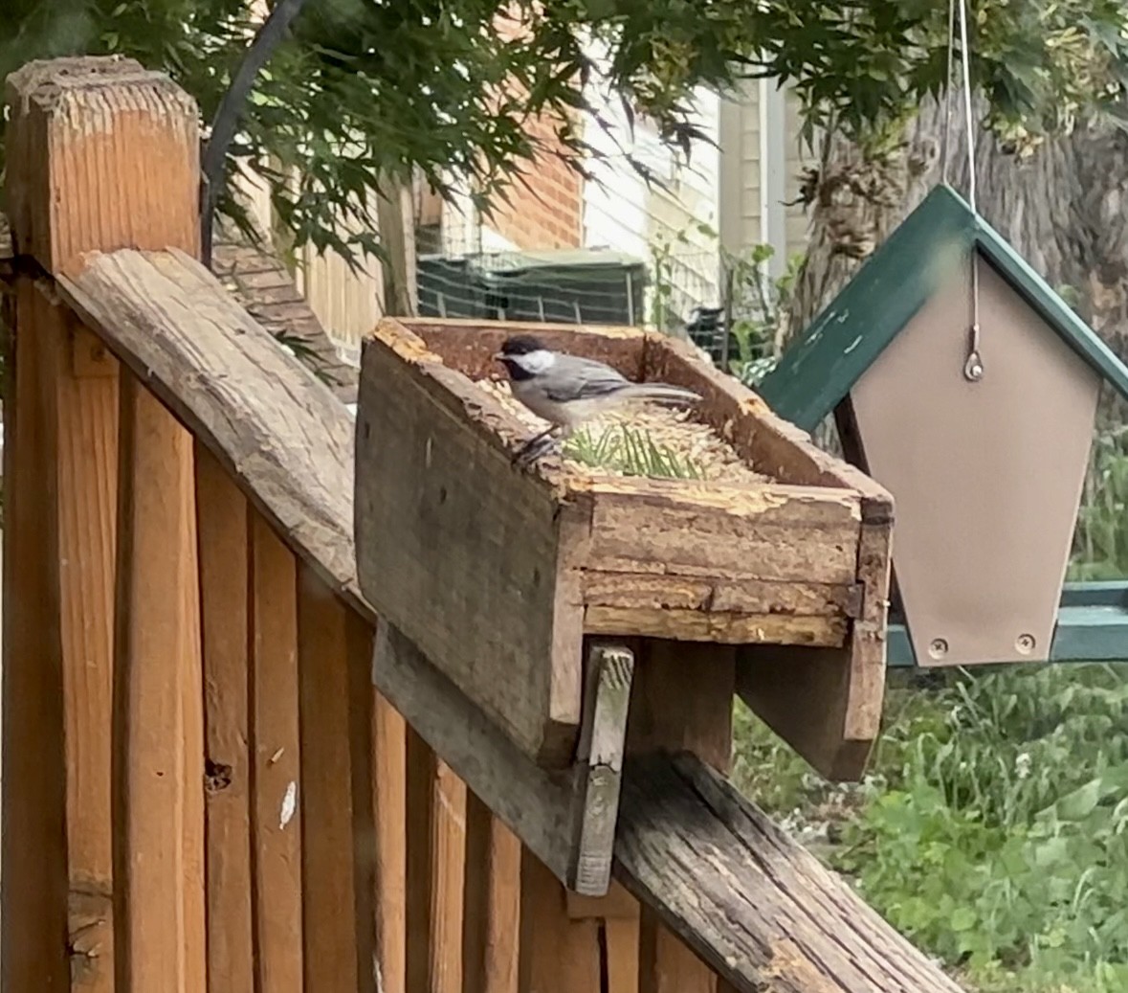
[INFO] the wooden feeder tray at (x=612, y=545) / the wooden support brace at (x=510, y=773) distance: 0.25 m
[INFO] distance from camera to the wooden feeder tray: 1.53 m
